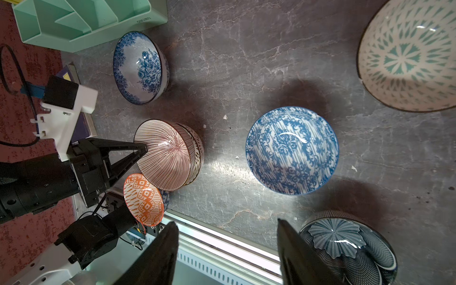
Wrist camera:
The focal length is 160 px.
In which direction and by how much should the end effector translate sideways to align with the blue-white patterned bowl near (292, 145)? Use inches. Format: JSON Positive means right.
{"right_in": 4.2}
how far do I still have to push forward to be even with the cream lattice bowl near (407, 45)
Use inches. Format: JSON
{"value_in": 6.2}
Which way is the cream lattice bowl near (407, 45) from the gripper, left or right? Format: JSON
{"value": "right"}
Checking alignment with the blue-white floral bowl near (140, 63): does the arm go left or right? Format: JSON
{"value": "left"}
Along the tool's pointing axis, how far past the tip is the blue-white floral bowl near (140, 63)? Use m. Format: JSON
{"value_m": 0.296}
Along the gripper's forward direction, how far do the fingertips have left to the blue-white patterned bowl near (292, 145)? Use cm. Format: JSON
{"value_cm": 16.7}
